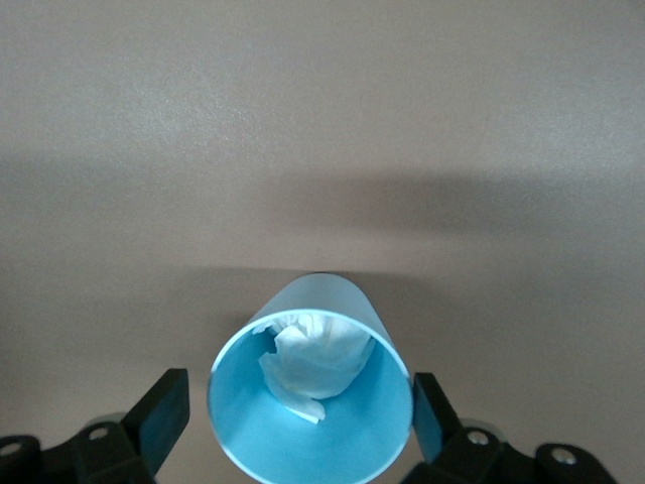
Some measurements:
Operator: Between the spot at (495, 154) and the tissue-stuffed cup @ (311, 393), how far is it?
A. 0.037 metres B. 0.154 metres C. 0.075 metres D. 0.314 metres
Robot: B
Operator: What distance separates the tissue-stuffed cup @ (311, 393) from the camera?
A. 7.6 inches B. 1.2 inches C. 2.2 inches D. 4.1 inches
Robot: A
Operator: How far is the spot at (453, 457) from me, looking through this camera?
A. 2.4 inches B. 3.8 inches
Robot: B
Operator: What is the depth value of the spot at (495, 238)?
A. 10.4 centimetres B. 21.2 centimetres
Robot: B
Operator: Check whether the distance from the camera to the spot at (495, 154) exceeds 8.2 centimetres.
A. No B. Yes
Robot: B
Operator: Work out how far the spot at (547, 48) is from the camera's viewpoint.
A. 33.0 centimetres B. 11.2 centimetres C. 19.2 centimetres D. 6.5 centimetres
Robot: C
